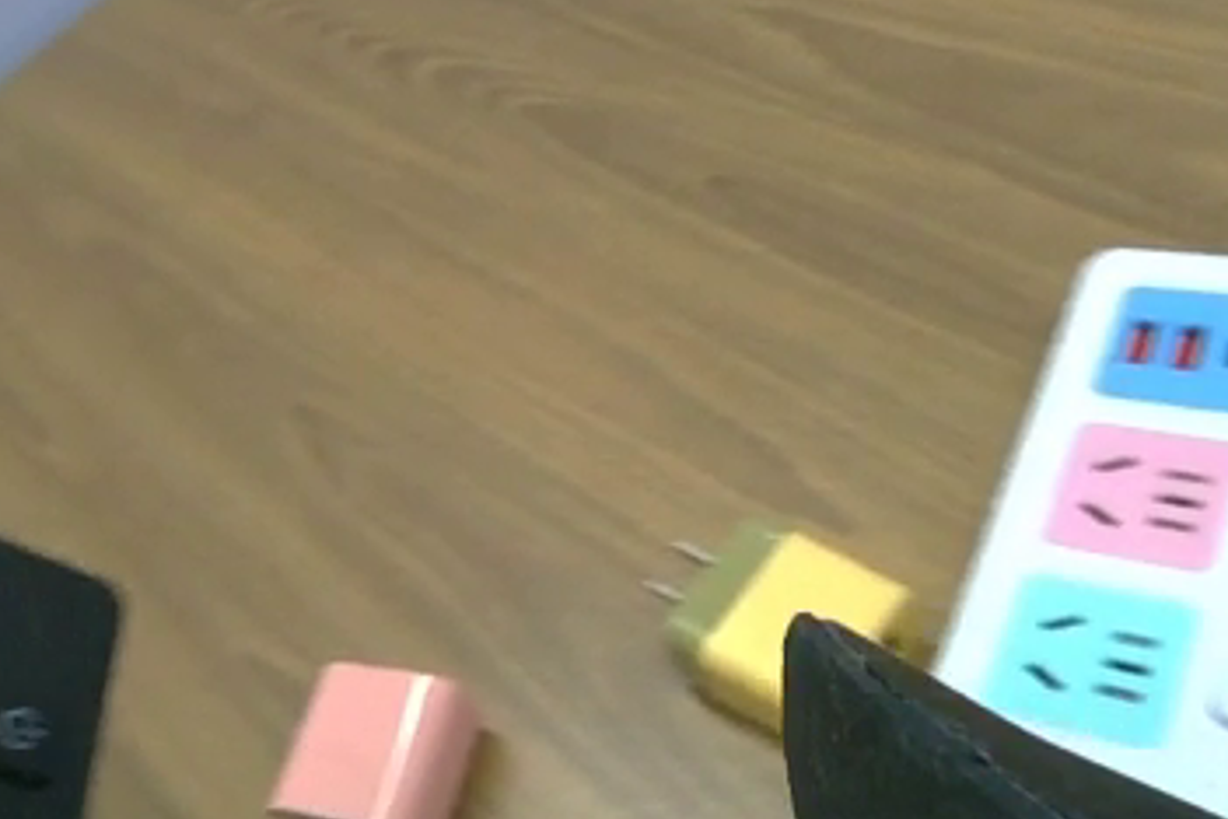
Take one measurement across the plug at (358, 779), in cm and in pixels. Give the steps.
Real span ≈ 4.2 cm
Opposite edges: (288, 757), (451, 809)
Span in pixels = √((451 − 288)² + (809 − 757)²) = 171 px
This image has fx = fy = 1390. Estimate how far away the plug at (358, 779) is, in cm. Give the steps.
Depth = focal length × real span ÷ span in pixels = 1390 × 4.2 ÷ 171 = 34.1 cm
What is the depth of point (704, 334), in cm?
41.1
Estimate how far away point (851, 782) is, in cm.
12.5
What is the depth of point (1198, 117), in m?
0.387
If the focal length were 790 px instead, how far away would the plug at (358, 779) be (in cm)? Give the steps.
Depth = focal length × real span ÷ span in pixels = 790 × 4.2 ÷ 171 = 19.4 cm
